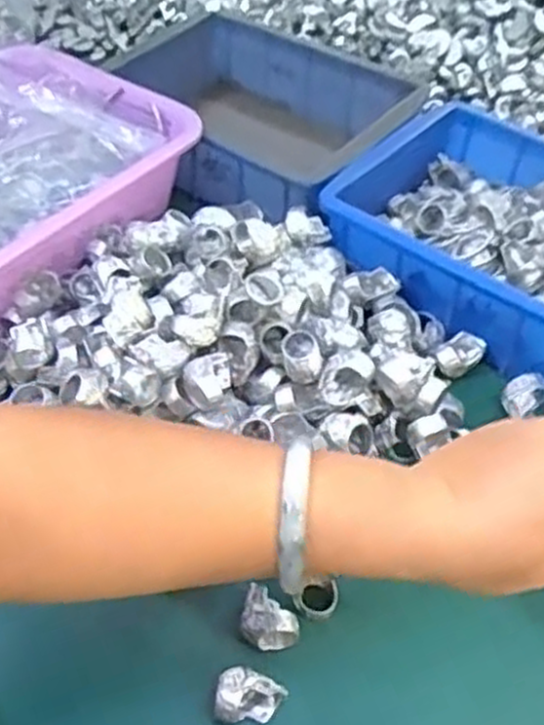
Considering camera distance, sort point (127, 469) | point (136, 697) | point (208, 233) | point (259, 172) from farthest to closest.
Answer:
point (259, 172) → point (208, 233) → point (136, 697) → point (127, 469)

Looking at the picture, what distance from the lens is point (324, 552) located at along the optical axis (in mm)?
308

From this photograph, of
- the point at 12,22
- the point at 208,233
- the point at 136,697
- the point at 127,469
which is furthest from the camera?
the point at 12,22

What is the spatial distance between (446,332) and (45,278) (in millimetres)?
282

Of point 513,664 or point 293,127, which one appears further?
point 293,127

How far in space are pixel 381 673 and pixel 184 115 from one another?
0.43 meters

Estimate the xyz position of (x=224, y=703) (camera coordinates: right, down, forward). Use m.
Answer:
(-0.023, 0.166, 0.360)

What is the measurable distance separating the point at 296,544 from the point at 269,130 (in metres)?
0.51

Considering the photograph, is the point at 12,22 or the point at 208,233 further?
the point at 12,22

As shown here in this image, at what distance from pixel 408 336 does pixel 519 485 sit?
21.5cm

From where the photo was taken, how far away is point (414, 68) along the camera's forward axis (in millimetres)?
765

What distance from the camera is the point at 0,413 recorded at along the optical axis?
29.8 centimetres

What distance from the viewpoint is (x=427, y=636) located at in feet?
1.32

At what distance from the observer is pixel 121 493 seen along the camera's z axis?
0.29 metres

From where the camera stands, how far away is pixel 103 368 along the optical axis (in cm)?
46.4

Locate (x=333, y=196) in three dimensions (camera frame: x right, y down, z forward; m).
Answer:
(0.043, -0.117, 0.571)

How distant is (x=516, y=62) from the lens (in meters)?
0.76

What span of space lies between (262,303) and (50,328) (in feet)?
0.45

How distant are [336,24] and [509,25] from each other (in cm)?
16.1

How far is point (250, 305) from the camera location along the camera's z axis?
1.600 ft

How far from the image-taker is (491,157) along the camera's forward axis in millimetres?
644

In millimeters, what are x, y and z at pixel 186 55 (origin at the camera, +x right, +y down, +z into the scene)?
(-81, -284, 746)

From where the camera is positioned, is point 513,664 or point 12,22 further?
point 12,22
